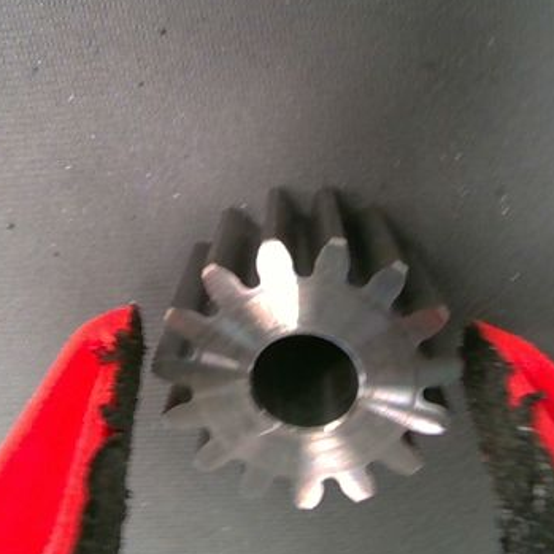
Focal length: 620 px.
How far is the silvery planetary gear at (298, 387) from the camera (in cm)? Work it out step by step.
Real span ≈ 4.6 cm
Edges: (249, 494), (378, 214)
Span in the image = √((378 − 249)² + (494 − 214)²) = 308 px
Depth = focal length × real span / span in the image = 620 × 4.6 / 308 = 9.3 cm
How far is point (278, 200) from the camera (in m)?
0.10
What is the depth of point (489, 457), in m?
0.08
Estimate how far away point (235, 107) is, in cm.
10.0
